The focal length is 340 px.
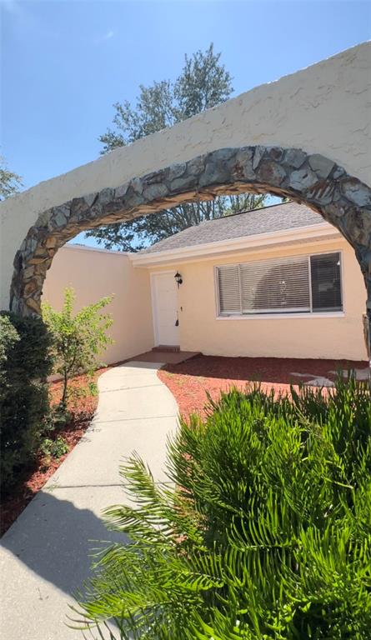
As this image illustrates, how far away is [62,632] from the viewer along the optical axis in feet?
6.59

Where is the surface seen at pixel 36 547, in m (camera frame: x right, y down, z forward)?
(-1.19, 1.82, 2.75)

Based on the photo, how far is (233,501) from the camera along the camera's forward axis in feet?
5.52

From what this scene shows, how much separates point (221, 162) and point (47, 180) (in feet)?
8.33

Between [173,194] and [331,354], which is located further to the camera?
[331,354]

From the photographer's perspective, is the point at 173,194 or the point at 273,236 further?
the point at 273,236

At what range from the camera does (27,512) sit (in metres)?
3.21

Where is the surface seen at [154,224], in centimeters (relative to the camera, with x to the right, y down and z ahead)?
(-236, -730, 2628)

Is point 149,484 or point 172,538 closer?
point 172,538

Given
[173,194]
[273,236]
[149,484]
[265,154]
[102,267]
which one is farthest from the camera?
[102,267]

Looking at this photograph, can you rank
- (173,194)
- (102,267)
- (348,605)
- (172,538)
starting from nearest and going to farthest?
(348,605), (172,538), (173,194), (102,267)

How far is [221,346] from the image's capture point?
10016 millimetres

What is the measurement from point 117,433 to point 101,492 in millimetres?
1481

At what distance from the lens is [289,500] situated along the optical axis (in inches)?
54.6

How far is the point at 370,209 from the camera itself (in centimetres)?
237

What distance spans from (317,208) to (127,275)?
8.52 meters

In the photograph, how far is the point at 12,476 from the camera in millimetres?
3500

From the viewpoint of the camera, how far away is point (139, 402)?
248 inches

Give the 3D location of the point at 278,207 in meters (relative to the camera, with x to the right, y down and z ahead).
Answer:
(2.95, -3.57, 10.94)

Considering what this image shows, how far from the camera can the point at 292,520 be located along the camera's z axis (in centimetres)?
137

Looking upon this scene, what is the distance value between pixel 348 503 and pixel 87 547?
212 centimetres

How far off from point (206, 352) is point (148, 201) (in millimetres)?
7282

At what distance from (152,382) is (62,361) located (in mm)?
2757
